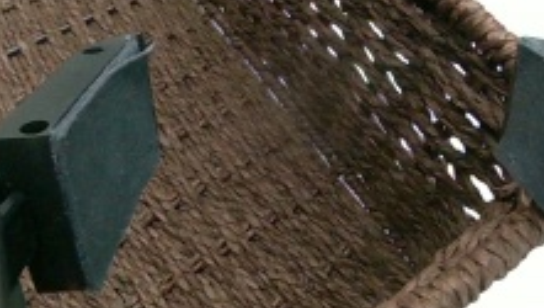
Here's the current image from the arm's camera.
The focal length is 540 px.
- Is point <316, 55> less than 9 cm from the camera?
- No.
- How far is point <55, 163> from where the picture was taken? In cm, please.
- Roughly 7.6 cm.
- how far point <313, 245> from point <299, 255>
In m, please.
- roughly 0.007 m
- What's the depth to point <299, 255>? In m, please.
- Depth: 0.210 m.
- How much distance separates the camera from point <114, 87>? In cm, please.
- Roughly 9.3 cm.
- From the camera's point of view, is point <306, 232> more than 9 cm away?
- Yes.
